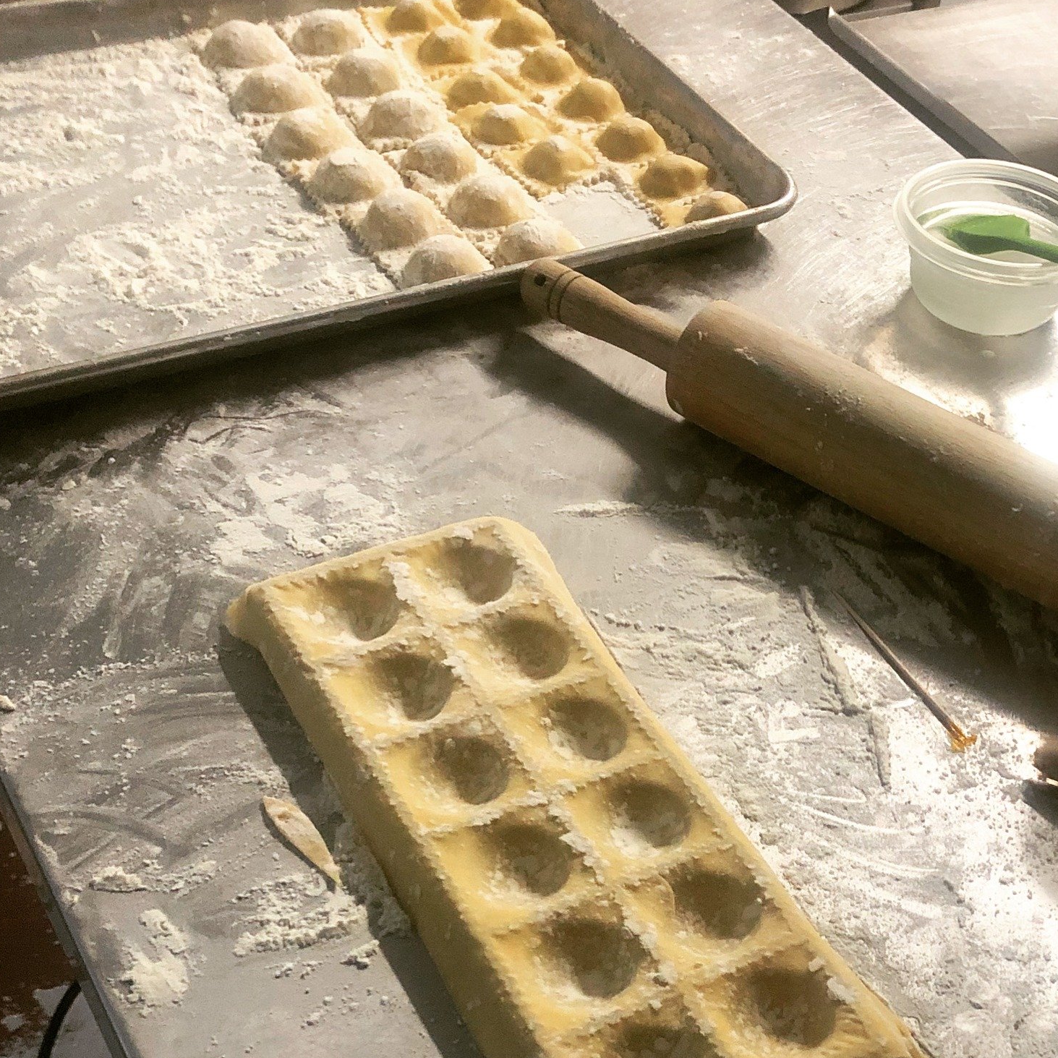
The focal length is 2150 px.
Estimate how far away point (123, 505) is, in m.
1.04
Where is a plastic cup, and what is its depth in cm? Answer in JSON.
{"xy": [1002, 272], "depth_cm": 116.6}
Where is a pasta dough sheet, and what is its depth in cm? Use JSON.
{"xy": [560, 857], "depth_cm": 90.2}
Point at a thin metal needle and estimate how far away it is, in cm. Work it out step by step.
Location: (909, 679)
Opposite edges: (834, 592), (967, 746)
Size in the image = √((967 - 834)² + (746 - 592)²) = 203 px
Physical size ≈ 9.4 cm
Depth = focal length × physical size / size in the image = 2150 × 9.4 / 203 = 99.6 cm
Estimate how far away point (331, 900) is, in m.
0.90
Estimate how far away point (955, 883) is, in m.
0.93
